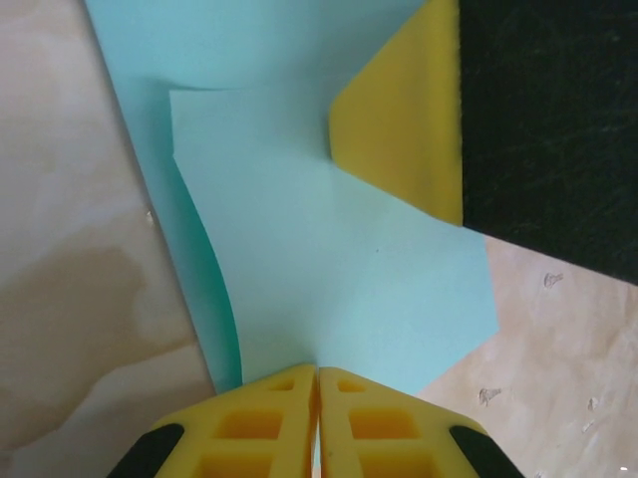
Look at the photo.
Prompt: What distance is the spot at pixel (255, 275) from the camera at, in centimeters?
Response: 8.6 cm.

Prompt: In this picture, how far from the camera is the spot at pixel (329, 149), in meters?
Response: 0.094 m.

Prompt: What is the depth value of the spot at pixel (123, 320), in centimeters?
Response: 7.2 cm.

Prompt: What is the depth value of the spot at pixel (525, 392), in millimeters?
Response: 146 mm.

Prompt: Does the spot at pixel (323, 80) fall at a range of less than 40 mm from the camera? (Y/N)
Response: N.

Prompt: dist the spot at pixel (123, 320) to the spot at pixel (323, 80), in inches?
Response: 2.7 in.

